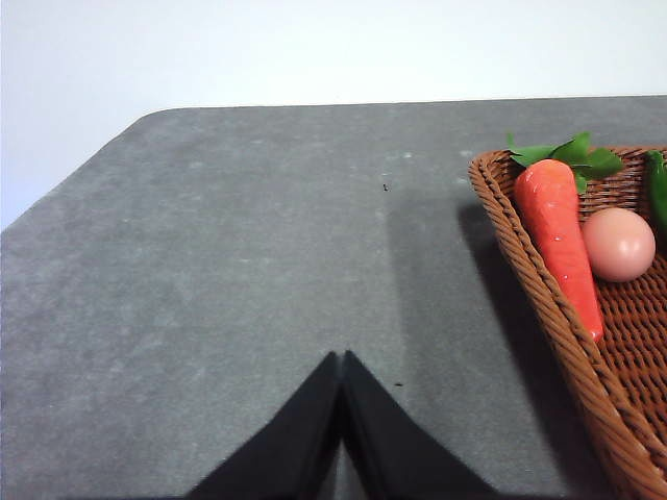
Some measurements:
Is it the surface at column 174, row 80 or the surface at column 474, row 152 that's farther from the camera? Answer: surface at column 174, row 80
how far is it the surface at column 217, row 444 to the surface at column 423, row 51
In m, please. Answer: 0.605
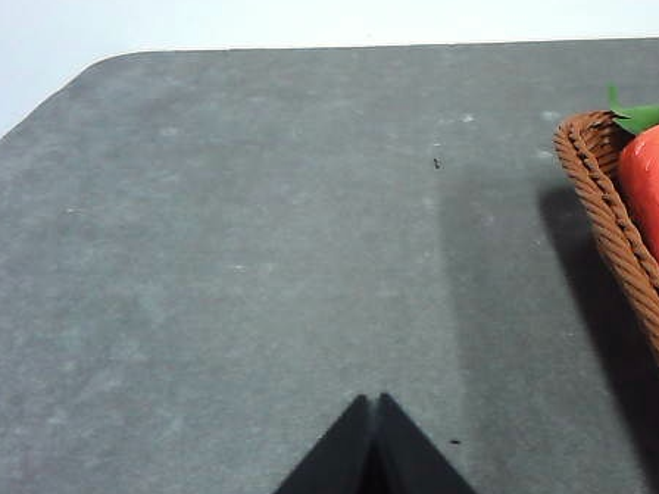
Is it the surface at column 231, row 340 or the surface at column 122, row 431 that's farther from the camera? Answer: surface at column 231, row 340
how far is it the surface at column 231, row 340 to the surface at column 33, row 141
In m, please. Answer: 0.326
